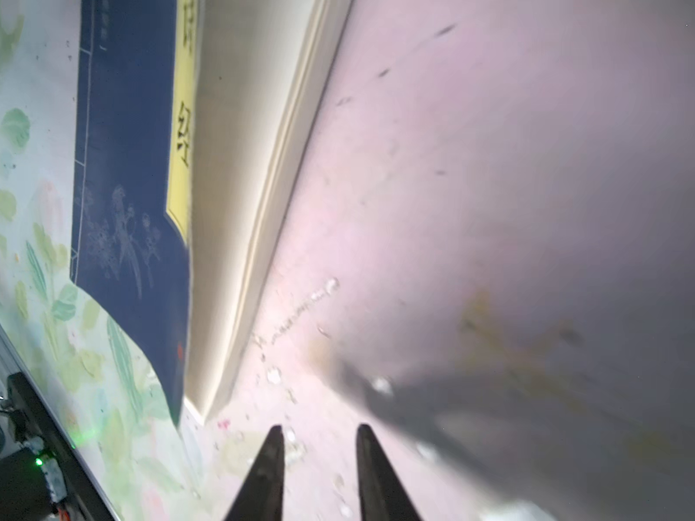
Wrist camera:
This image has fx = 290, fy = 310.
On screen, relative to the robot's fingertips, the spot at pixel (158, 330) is higher.
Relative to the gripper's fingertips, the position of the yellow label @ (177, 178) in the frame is higher.
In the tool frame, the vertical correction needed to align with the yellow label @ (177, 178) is 0.065 meters up.
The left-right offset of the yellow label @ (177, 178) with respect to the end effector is 0.056 meters left.
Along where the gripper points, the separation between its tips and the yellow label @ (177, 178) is 0.052 meters.
